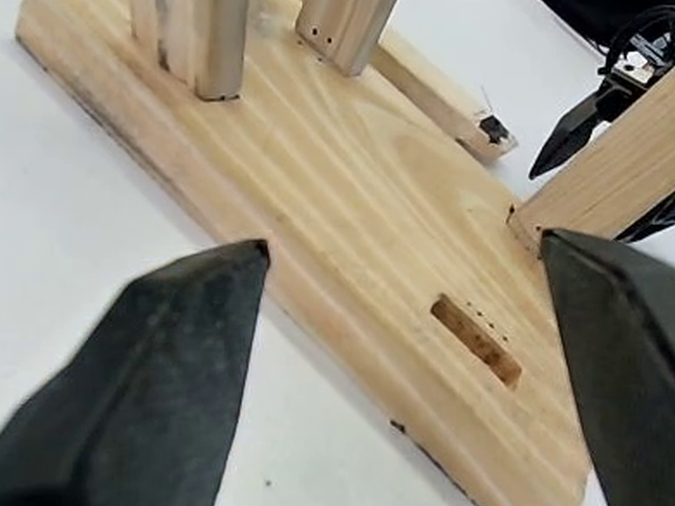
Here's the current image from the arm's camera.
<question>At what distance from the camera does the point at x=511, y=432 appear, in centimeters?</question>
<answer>16 cm</answer>
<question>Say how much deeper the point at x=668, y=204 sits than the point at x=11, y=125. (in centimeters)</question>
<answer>6 cm</answer>
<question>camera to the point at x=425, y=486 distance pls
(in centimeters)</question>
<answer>16 cm</answer>
